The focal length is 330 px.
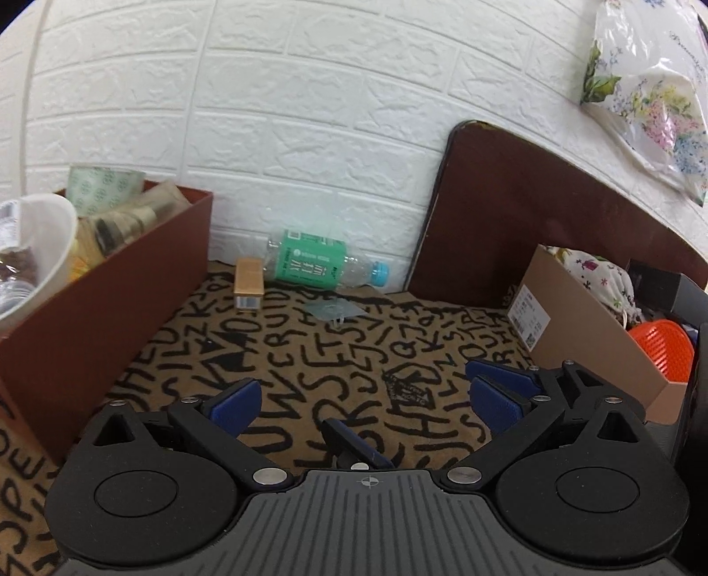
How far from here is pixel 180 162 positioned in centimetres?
33.2

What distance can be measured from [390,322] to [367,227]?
128 mm

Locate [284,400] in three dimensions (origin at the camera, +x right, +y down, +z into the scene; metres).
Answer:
(-0.063, 0.077, 0.239)

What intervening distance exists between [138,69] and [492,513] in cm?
48.5

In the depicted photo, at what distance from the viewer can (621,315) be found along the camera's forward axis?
0.890ft

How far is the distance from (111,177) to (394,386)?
1.045ft

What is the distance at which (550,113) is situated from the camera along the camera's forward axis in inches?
13.71

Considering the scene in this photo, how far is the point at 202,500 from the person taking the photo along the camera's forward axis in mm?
49

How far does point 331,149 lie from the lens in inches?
13.99

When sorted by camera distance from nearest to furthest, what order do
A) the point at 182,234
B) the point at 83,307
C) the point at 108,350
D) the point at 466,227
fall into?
the point at 83,307
the point at 108,350
the point at 182,234
the point at 466,227

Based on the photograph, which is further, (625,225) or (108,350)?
(625,225)

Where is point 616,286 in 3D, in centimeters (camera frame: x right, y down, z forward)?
(26.7, -1.5, 28.0)

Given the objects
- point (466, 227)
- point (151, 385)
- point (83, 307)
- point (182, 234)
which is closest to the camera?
point (83, 307)

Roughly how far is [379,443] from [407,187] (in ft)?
0.974

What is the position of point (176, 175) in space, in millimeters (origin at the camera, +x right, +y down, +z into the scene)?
(-235, -154, 339)

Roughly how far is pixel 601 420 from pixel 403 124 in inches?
14.47

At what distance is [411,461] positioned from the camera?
219 millimetres

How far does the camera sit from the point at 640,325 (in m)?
0.251

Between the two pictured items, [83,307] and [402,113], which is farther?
[402,113]

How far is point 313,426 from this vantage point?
0.227 m

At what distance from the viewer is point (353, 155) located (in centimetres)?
36.3

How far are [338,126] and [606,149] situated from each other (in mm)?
414

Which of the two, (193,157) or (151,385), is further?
(193,157)
